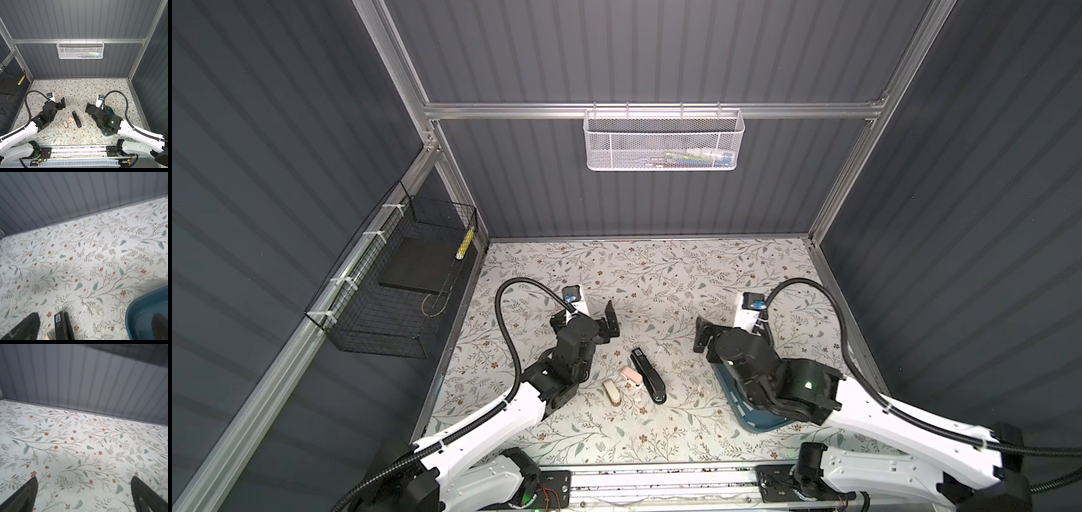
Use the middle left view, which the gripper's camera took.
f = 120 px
The blue tray @ x=133, y=313 within 0.3 metres of the fingers' ends?

Yes

